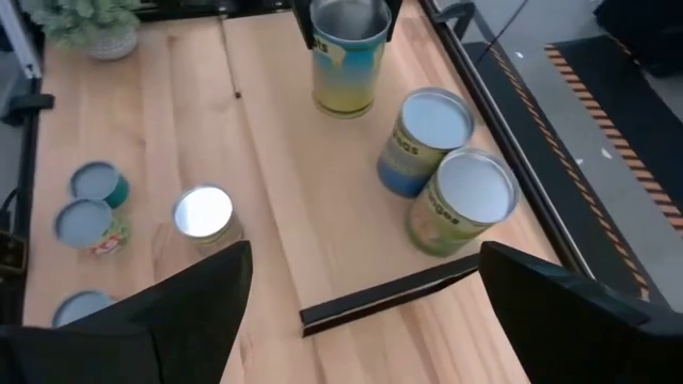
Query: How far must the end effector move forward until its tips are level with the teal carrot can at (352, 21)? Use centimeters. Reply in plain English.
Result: About 22.5 cm, forward only.
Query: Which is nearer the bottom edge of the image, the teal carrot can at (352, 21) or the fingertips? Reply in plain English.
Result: The fingertips are nearer the bottom of the image than the teal carrot can at (352, 21).
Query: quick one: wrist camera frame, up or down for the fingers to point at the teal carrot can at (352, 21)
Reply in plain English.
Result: In the picture, up.
